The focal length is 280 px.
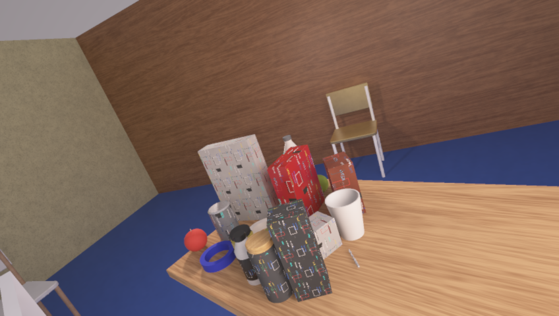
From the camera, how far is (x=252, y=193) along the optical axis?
2.996 ft

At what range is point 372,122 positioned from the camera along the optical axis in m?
2.820

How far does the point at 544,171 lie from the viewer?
6.553 ft

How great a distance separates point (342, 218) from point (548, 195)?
456 millimetres

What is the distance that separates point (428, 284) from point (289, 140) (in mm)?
615

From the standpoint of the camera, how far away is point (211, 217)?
2.860ft

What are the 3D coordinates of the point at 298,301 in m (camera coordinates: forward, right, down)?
(0.582, 0.040, 0.298)

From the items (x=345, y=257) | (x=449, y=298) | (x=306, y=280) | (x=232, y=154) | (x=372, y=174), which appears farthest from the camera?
(x=372, y=174)

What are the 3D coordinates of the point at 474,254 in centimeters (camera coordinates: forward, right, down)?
(54.9, 38.1, 18.9)

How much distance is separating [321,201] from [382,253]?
30.1 cm

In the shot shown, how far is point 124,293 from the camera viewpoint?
2.320 meters

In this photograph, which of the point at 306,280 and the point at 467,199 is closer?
the point at 306,280

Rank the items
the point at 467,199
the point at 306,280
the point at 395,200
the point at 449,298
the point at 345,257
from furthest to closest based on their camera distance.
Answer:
the point at 395,200, the point at 467,199, the point at 345,257, the point at 306,280, the point at 449,298

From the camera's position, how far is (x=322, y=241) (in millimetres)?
665

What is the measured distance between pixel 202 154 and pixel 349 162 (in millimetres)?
473

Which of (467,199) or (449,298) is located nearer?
(449,298)

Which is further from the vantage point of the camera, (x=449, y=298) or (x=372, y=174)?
(x=372, y=174)

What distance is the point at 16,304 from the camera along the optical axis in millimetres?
469

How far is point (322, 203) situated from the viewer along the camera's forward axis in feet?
2.999

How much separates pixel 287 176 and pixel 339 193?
0.476 ft

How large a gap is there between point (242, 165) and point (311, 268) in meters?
0.420

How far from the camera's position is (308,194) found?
844mm

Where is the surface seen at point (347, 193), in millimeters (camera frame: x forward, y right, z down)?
(731, 178, 94)
